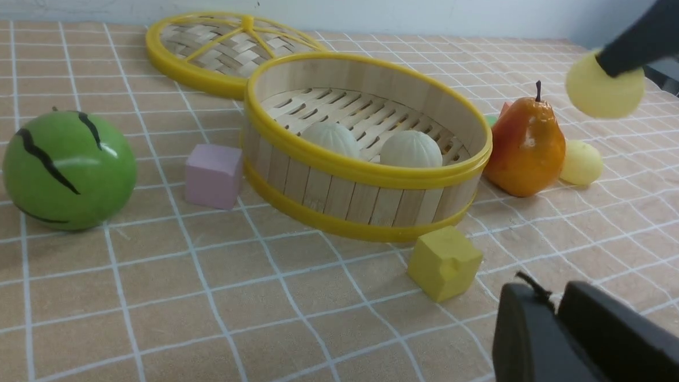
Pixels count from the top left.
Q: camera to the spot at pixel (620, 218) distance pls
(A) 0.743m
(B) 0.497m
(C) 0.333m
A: (B) 0.497m
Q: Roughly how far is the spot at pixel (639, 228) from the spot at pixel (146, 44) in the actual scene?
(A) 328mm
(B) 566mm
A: (B) 566mm
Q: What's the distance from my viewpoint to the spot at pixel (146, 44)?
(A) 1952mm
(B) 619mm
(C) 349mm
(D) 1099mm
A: (B) 619mm
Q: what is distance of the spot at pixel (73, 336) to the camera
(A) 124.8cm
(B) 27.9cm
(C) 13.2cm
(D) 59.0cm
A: (B) 27.9cm
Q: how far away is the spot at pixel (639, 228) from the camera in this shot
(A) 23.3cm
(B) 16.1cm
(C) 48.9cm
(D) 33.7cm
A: (C) 48.9cm
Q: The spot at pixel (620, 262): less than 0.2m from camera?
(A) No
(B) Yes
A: (A) No
